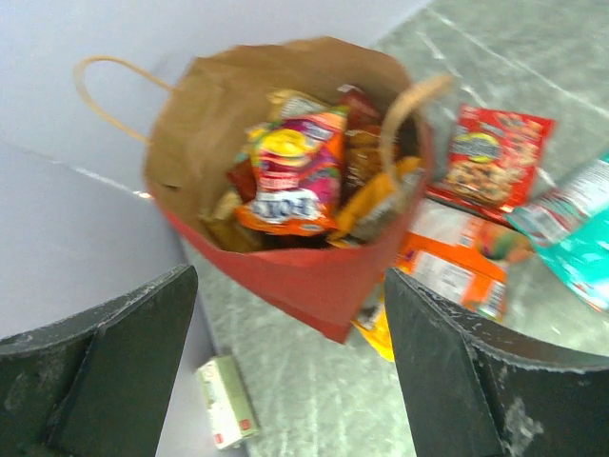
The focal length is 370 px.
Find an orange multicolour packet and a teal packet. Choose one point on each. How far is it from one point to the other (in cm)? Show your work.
Orange multicolour packet: pixel (297, 156), depth ≈ 40.5 cm
Teal packet: pixel (565, 221), depth ≈ 39.2 cm
Difference in the image plane ≈ 29.4 cm
Depth difference = 40.5 − 39.2 = 1.3 cm
Total distance = √(difference in the image plane² + depth difference²) = √(29.4² + 1.3²) = 29.4 cm
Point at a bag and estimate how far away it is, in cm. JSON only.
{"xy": [320, 286], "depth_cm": 31.0}
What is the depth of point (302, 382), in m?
0.506
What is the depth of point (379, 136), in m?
0.419
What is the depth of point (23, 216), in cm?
44.7
